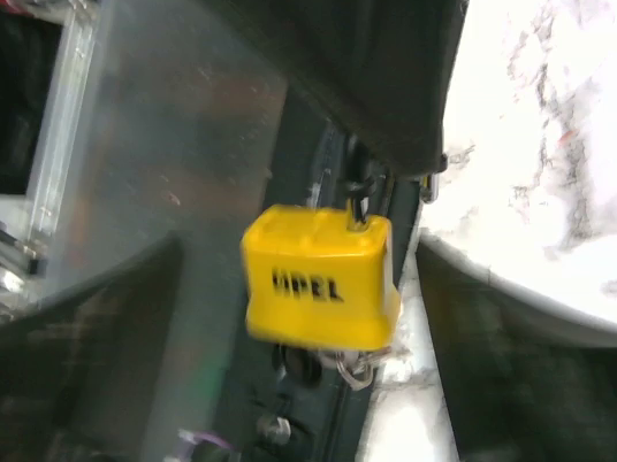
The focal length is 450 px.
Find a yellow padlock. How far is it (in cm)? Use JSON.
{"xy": [319, 275], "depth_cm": 12.9}
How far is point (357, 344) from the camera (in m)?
0.13
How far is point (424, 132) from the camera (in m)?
0.12
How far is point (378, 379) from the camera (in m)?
0.37
